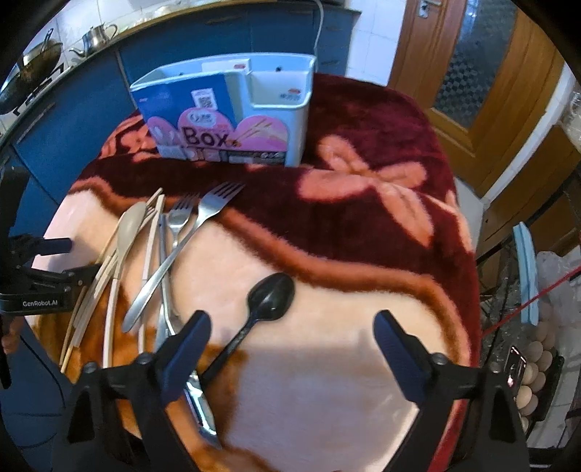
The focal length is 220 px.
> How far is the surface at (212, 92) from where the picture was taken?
It's about 5.6 in away.
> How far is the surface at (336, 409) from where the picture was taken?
It's about 4.8 in away.
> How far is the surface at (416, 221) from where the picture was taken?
It's about 7.5 in away.
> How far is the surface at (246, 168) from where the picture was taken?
It's about 8.5 in away.
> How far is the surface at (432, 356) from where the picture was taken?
It's about 2.6 in away.
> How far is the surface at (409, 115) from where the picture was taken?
It's about 11.2 in away.
